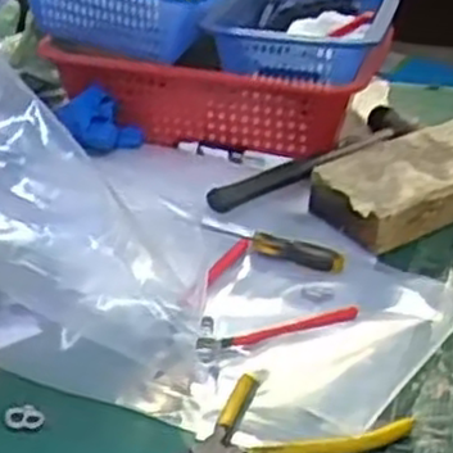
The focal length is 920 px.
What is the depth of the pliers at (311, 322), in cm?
69.1
